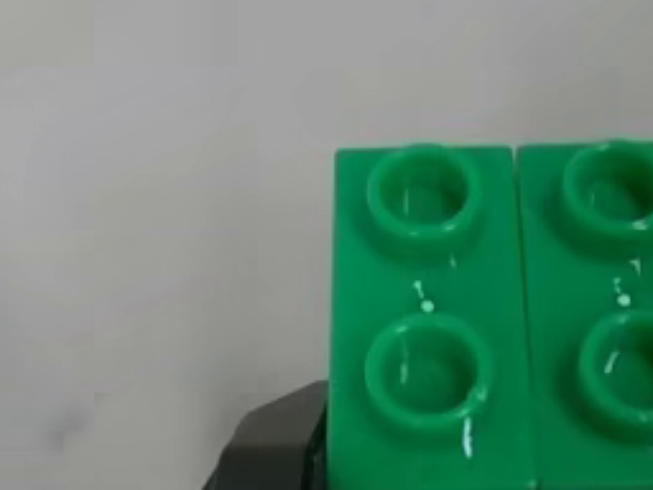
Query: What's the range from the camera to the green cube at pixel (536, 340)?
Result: Around 3.2 in
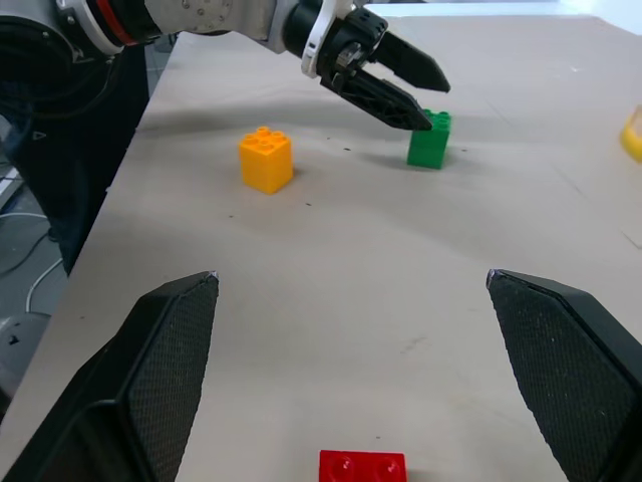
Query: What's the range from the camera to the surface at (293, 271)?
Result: Around 9.7 in
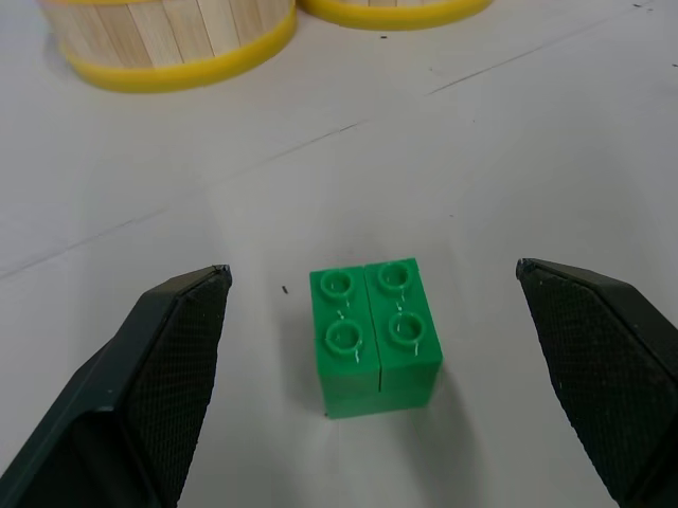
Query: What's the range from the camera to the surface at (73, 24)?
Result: Around 8.9 in
